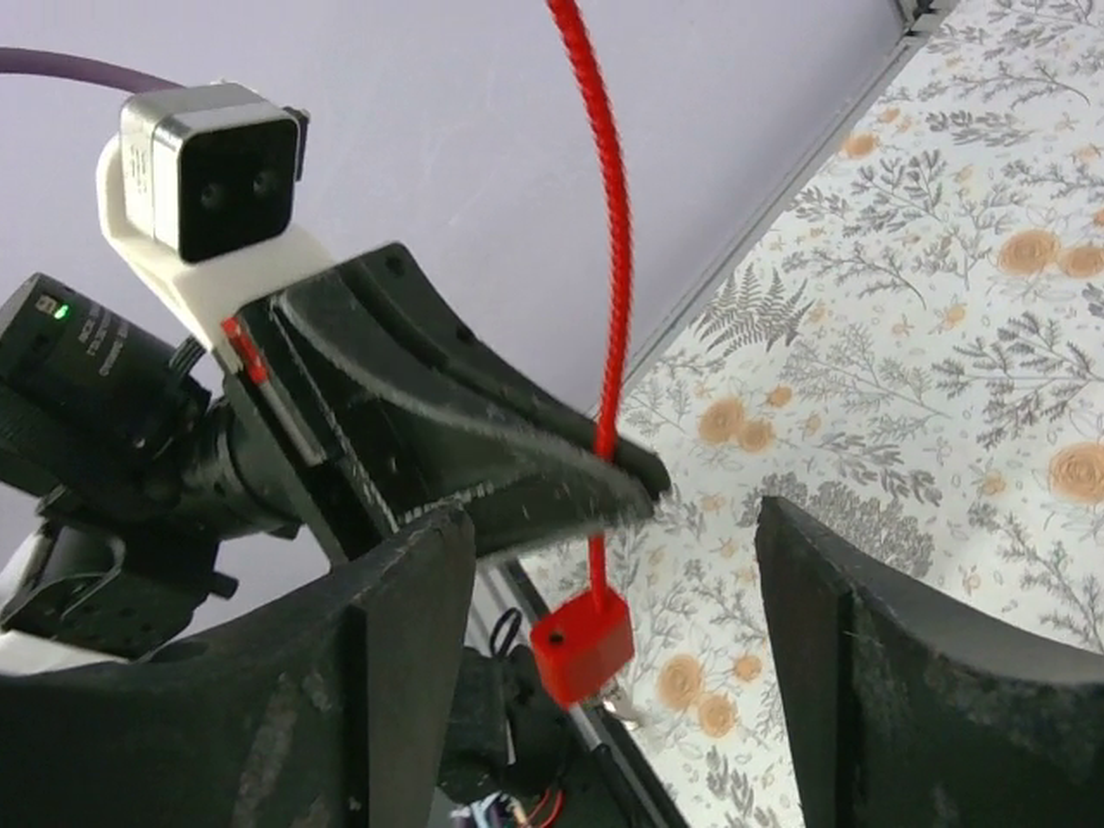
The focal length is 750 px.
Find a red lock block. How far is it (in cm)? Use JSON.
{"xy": [582, 642], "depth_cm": 24.5}
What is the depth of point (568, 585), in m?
0.665
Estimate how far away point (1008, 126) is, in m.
0.609
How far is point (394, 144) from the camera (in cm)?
62.1
